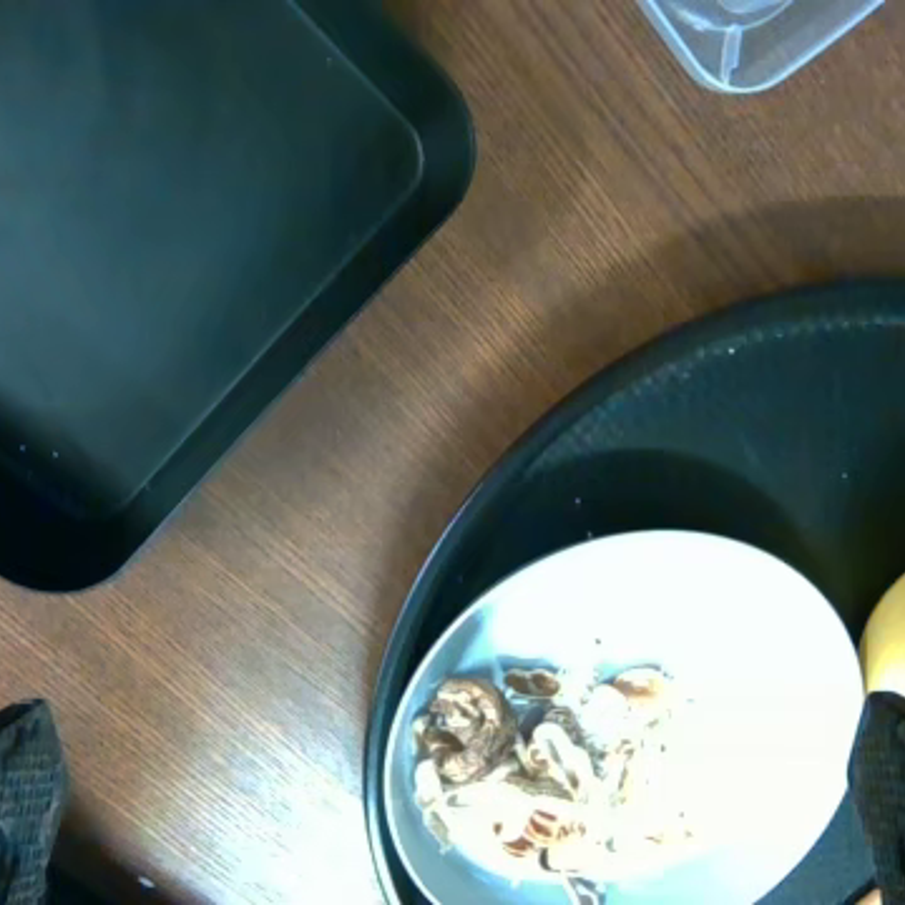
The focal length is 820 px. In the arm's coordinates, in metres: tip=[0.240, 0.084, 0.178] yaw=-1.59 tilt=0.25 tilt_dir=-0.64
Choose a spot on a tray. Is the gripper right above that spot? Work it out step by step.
Tray: pixel (861, 423)
Where the gripper would land: (379, 414)
Offset right in the picture ≈ 0.179 m
Offset up in the picture ≈ -0.007 m
Picture right, in the arm's axes = (cos(yaw), sin(yaw)) = (cos(-1.59), sin(-1.59)) = (-0.019, -1.000)
Picture up, in the arm's axes = (-sin(yaw), cos(yaw)) = (1.000, -0.019)
Move = offset right × picture right + offset up × picture up = 0.179 × (-0.019, -1.000) + (-0.007) × (1.000, -0.019) = (-0.010, -0.179) m
New position = tip + move = (0.240, 0.084) + (-0.010, -0.179) = (0.230, -0.095) m
Distance to move = √((-0.010)² + (-0.179)²) = 0.179 m
Lined up (within 0.02 m)? 0.179 ≥ 0.02, so no
